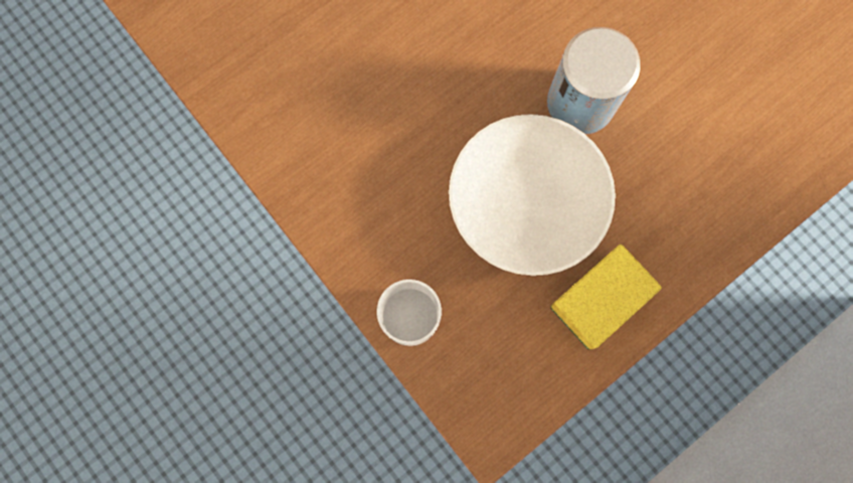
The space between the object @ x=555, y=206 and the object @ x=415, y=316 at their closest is 5.7 centimetres.
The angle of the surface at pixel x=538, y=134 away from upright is 38 deg.
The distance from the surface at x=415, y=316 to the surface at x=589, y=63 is 30.3 centimetres.
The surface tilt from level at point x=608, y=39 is 0 deg.
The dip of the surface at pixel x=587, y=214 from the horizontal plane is 42 deg.
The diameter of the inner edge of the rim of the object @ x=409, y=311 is 5.8 centimetres.
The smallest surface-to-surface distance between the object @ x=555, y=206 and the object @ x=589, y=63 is 0.9 centimetres.
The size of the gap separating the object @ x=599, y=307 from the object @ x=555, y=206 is 1.6 centimetres.
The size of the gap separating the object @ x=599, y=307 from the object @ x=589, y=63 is 12.9 centimetres.
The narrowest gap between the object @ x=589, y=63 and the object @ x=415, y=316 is 23.0 centimetres.
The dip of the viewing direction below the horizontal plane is 78 deg.
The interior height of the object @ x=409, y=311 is 4.1 centimetres.
